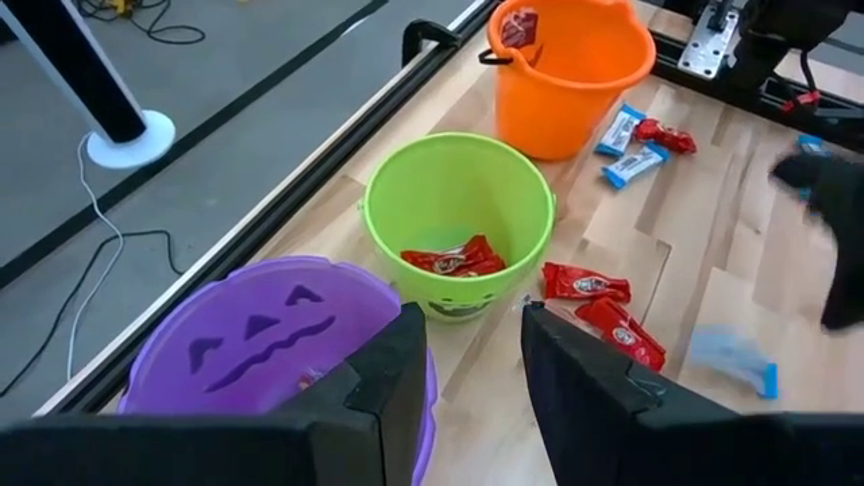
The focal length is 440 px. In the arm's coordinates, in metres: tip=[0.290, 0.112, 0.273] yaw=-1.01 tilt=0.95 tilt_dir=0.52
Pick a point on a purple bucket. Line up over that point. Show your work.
Purple bucket: at (311, 292)
Spot straight below the gripper: (430, 473)
Offset right in the picture ≈ -0.091 m
Offset up in the picture ≈ 0.104 m
Picture right, in the arm's axes = (cos(yaw), sin(yaw)) = (cos(-1.01), sin(-1.01)) = (0.532, -0.847)
Picture up, in the arm's axes = (-sin(yaw), cos(yaw)) = (0.847, 0.532)
Move = offset right · picture right + offset up · picture up = -0.091 · (0.532, -0.847) + 0.104 · (0.847, 0.532) = (0.040, 0.132) m
Goal = tip + move = (0.290, 0.112) + (0.040, 0.132) = (0.330, 0.244) m
Distance to move = √(0.040² + 0.132²) = 0.138 m
Lined up to begin with (within 0.02 m)? 0.138 ≥ 0.02, so no
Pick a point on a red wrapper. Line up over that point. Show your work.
Red wrapper: at (577, 284)
Spot straight below the gripper: (430, 473)
Offset right in the picture ≈ 0.138 m
Offset up in the picture ≈ 0.161 m
Picture right, in the arm's axes = (cos(yaw), sin(yaw)) = (cos(-1.01), sin(-1.01)) = (0.532, -0.847)
Picture up, in the arm's axes = (-sin(yaw), cos(yaw)) = (0.847, 0.532)
Move = offset right · picture right + offset up · picture up = 0.138 · (0.532, -0.847) + 0.161 · (0.847, 0.532) = (0.210, -0.031) m
Goal = tip + move = (0.290, 0.112) + (0.210, -0.031) = (0.500, 0.081) m
Distance to move = √(0.210² + (-0.031)²) = 0.212 m
Lined up to begin with (within 0.02 m)? 0.212 ≥ 0.02, so no
